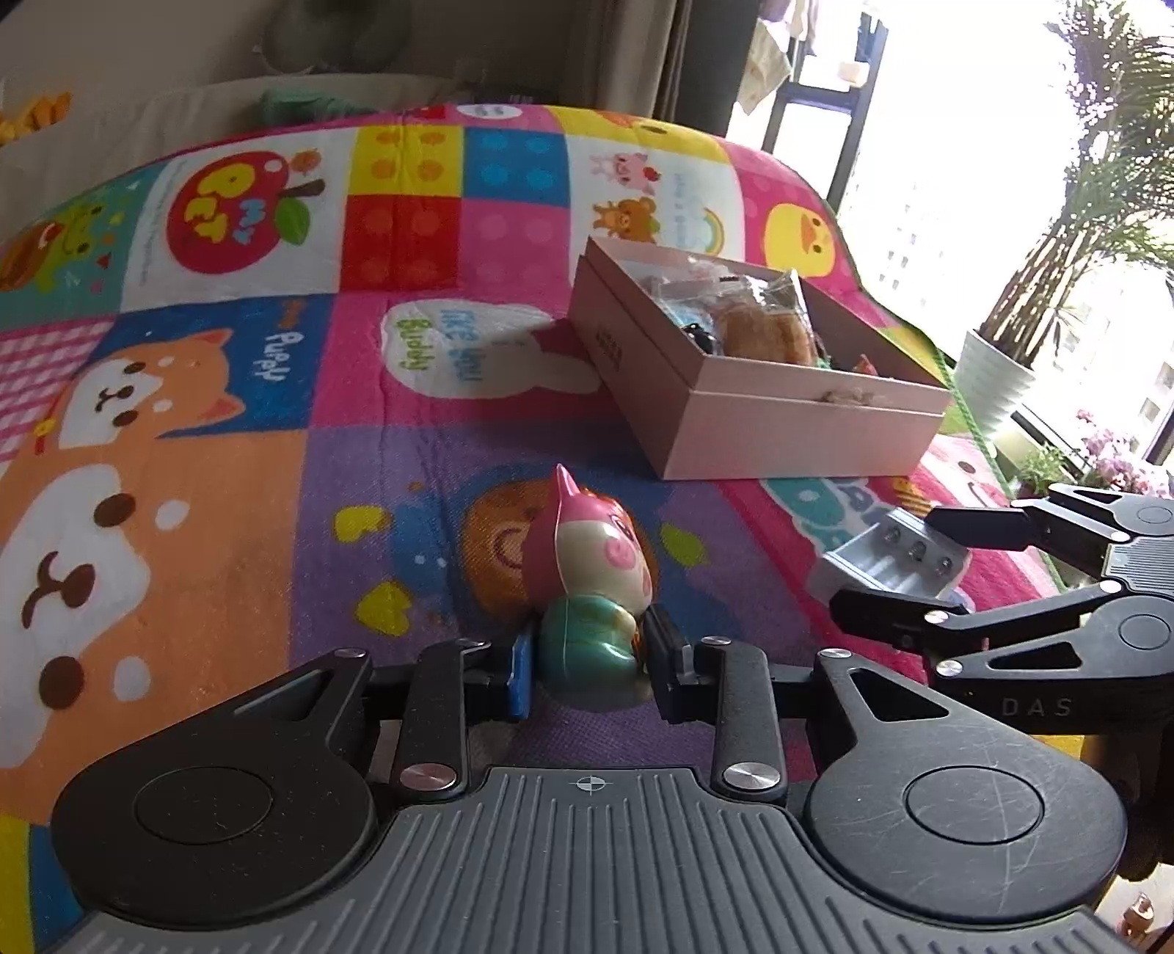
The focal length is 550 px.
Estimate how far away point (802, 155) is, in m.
2.515
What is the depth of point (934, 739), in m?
0.061
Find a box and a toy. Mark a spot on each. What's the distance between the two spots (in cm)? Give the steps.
Box: pixel (703, 415), depth ≈ 24.7 cm
Toy: pixel (585, 568), depth ≈ 13.3 cm
Gap across the image ≈ 7.5 cm
Depth gap = 24.7 - 13.3 = 11.4 cm
Total distance = sqrt(gap across the image^2 + depth gap^2) = sqrt(7.5^2 + 11.4^2) = 13.6 cm
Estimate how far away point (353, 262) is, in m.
0.387
